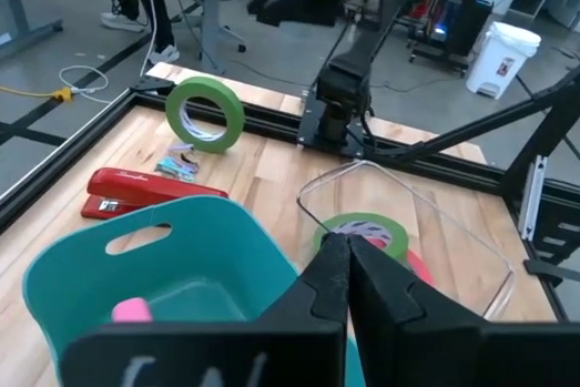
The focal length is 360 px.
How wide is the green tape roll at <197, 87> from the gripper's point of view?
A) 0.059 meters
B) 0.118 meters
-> B)
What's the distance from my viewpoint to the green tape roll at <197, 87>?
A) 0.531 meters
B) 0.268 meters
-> A)
